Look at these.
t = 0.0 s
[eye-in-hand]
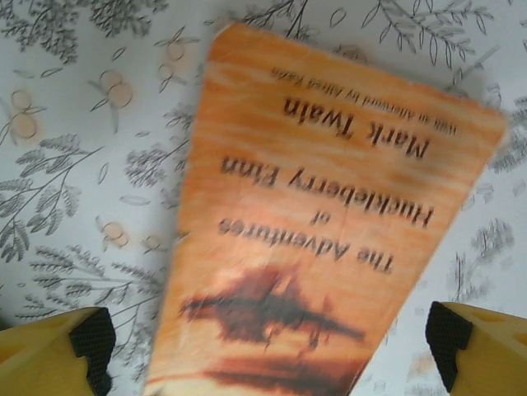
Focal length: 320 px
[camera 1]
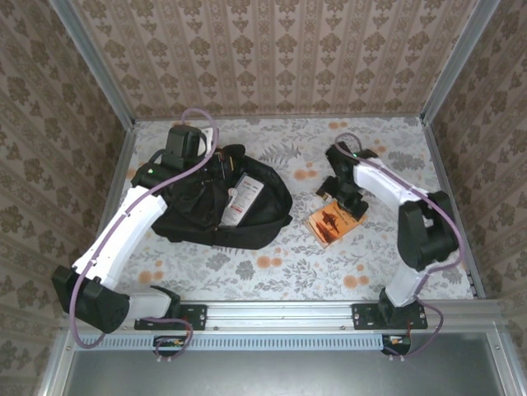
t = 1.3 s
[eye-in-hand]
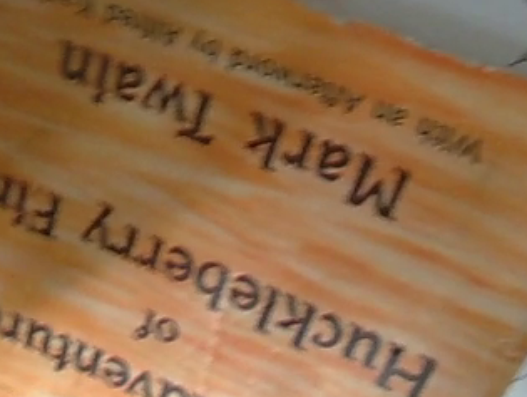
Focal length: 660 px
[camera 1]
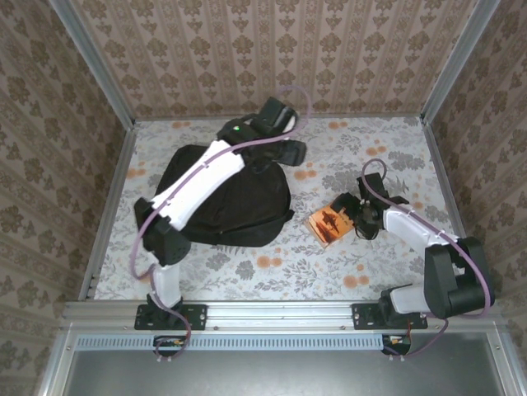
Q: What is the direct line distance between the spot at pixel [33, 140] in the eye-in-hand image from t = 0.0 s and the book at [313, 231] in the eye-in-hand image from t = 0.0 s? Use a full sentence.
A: The distance separating the spot at pixel [33, 140] in the eye-in-hand image from t = 0.0 s and the book at [313, 231] in the eye-in-hand image from t = 0.0 s is roughly 130mm.
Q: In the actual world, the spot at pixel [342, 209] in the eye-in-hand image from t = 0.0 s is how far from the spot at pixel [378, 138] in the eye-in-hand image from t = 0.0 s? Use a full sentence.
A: The straight-line distance between the spot at pixel [342, 209] in the eye-in-hand image from t = 0.0 s and the spot at pixel [378, 138] in the eye-in-hand image from t = 0.0 s is 28mm.
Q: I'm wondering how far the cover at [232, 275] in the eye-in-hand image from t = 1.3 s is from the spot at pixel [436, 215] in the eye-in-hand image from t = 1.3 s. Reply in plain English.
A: Straight-line distance, the spot at pixel [436, 215] in the eye-in-hand image from t = 1.3 s to the cover at [232, 275] in the eye-in-hand image from t = 1.3 s: 31mm.
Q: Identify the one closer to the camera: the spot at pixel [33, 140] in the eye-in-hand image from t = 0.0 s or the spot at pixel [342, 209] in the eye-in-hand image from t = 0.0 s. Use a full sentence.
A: Between the spot at pixel [33, 140] in the eye-in-hand image from t = 0.0 s and the spot at pixel [342, 209] in the eye-in-hand image from t = 0.0 s, the one closer to the camera is the spot at pixel [342, 209] in the eye-in-hand image from t = 0.0 s.
